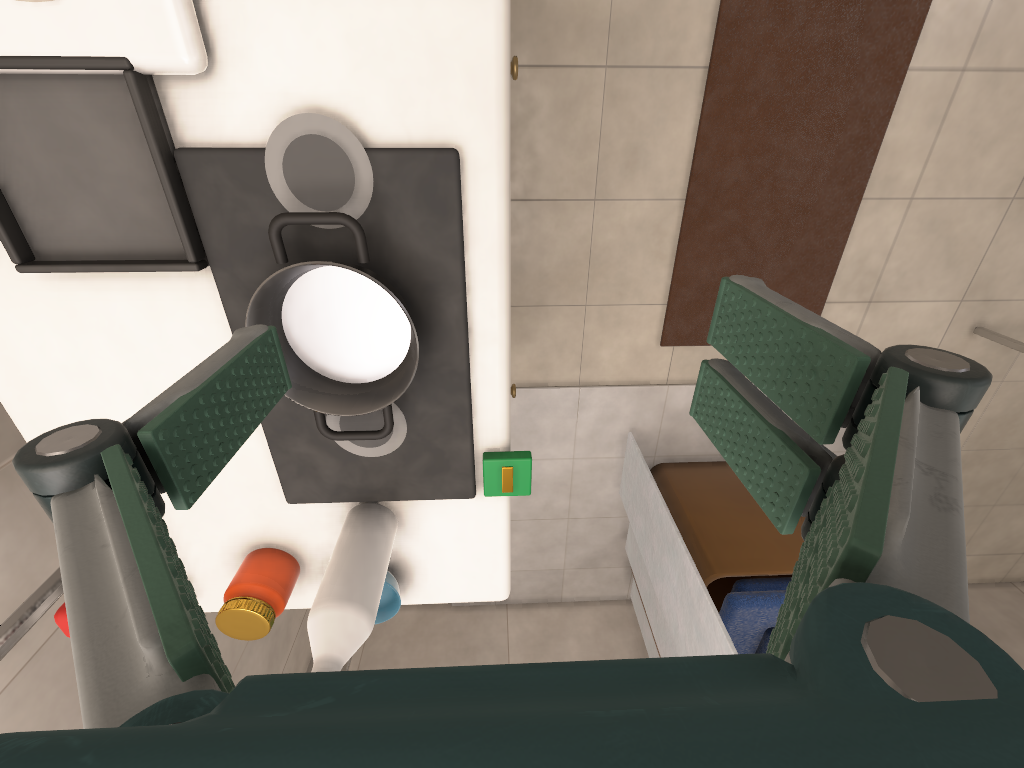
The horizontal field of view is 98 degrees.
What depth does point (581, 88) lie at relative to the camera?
1.096 metres

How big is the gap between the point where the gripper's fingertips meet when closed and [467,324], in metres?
0.292

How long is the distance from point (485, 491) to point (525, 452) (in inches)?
2.82

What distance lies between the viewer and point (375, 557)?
51.5cm

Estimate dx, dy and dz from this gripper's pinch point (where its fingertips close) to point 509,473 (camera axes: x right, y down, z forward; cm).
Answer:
(0.2, 12.1, 36.5)

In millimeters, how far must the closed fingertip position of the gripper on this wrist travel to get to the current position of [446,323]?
290

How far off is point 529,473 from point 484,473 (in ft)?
0.181

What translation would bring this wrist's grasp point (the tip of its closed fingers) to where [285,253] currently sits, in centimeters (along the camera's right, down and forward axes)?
(-18.8, -10.0, 20.6)

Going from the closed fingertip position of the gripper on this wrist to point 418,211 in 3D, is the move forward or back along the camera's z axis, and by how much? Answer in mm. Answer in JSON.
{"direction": "forward", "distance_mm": 226}

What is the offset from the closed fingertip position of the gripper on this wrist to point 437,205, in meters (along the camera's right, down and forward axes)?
(-0.061, -0.148, 0.225)

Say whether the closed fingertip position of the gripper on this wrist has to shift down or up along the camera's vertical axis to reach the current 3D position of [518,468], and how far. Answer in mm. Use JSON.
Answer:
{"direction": "down", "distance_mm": 115}

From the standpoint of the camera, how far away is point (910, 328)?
1452 millimetres

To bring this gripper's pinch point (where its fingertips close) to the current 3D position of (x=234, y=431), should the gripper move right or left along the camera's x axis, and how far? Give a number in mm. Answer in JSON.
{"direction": "left", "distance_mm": 81}

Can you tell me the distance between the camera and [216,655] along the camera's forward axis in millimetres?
74

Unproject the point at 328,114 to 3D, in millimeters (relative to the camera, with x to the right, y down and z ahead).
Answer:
(-154, -226, 373)

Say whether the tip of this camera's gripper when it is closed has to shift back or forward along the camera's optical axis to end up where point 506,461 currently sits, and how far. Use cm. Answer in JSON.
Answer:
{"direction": "forward", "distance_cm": 36.0}

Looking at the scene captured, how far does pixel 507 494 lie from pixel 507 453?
5.7 cm

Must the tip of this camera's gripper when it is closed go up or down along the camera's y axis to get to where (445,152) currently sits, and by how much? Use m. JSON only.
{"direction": "up", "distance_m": 0.186}

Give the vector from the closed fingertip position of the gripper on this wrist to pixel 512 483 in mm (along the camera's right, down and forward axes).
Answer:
(6, 134, 373)

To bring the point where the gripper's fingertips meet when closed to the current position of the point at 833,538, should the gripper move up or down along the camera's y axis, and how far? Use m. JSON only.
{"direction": "down", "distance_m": 0.036}
